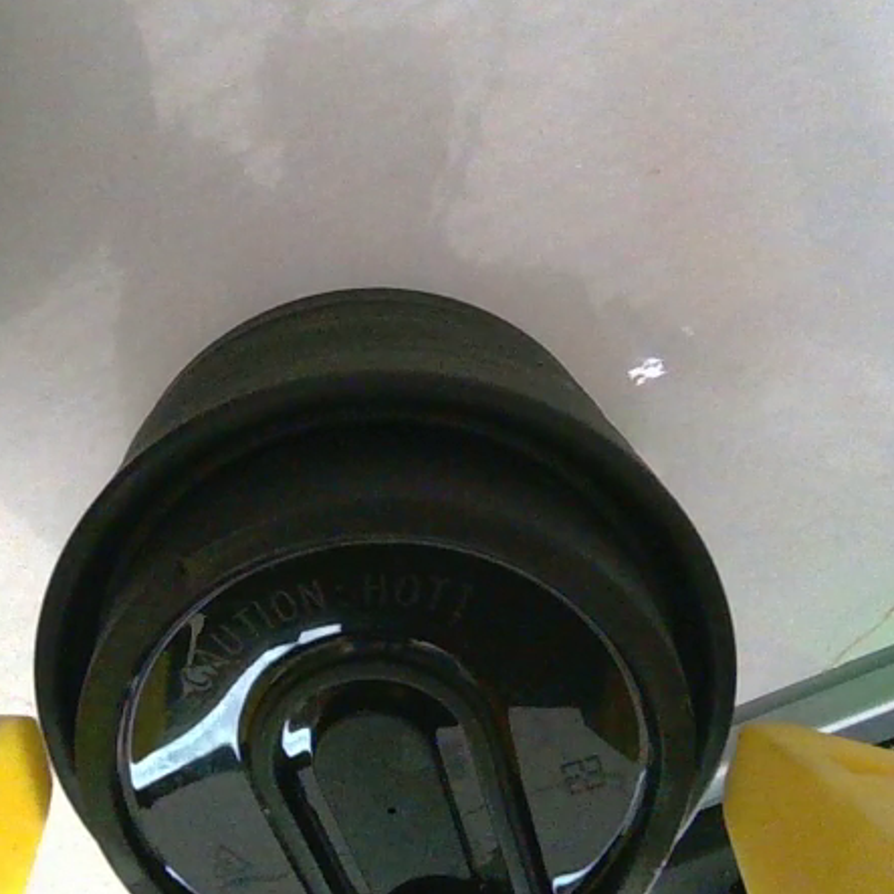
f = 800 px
Question: What depth does the camera see the takeout coffee at (x=382, y=656) at in m? Roughly is fine.
Answer: about 0.09 m

